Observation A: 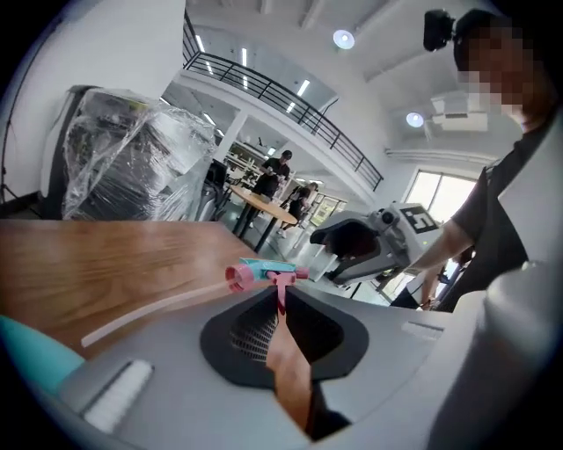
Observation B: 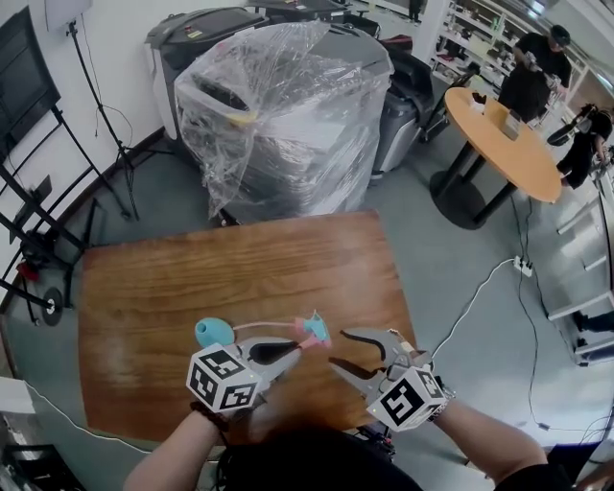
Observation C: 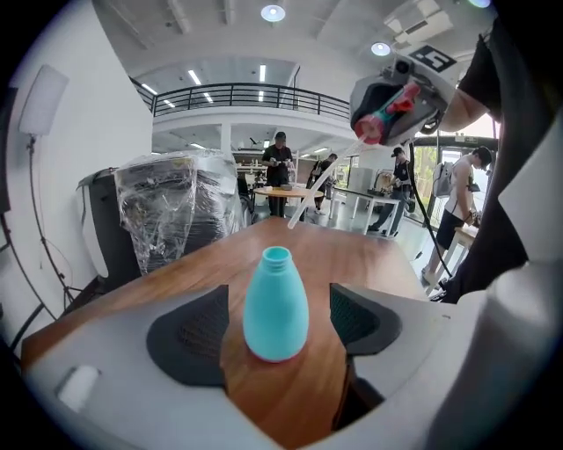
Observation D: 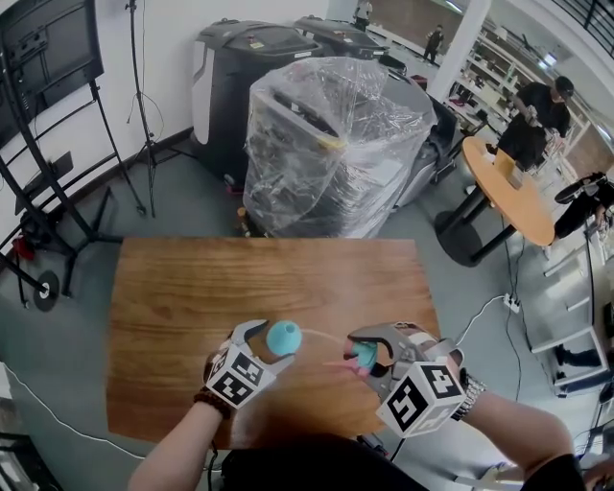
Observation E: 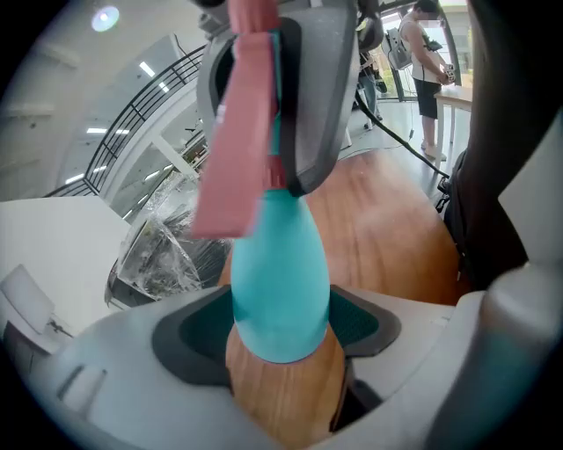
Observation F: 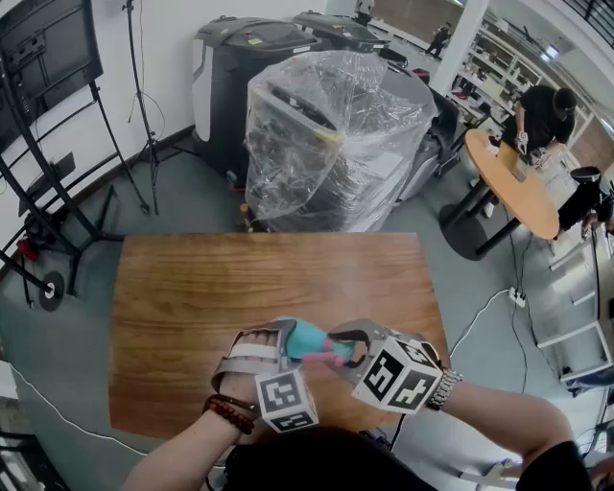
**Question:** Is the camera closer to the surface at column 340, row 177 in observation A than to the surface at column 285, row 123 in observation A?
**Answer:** Nope

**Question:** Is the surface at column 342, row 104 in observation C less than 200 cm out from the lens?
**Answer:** Nope

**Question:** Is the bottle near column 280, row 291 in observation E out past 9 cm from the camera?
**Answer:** Nope

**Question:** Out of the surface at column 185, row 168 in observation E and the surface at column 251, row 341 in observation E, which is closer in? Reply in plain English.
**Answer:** Should be the surface at column 251, row 341 in observation E.

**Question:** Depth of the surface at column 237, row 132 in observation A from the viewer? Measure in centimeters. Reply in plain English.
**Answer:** The depth is 298 cm.

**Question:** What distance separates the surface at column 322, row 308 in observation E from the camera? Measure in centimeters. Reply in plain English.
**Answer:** Approximately 7 cm.

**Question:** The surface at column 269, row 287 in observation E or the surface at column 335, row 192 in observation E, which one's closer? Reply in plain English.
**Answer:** The surface at column 269, row 287 in observation E.

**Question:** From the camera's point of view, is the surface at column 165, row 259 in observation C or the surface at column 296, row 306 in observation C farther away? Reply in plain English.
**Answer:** Looks like the surface at column 165, row 259 in observation C.

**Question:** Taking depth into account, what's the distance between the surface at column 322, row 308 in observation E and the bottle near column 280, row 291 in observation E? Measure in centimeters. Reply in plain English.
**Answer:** I'd say 3 cm.

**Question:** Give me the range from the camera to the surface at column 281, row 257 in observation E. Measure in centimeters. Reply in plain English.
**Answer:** Around 6 cm.

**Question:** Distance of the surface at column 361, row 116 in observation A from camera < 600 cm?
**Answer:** Yep

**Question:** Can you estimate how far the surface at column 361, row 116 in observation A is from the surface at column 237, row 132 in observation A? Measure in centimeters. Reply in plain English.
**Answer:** I get 394 cm.

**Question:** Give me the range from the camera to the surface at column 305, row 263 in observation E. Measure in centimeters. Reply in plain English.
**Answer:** It's about 6 cm away.

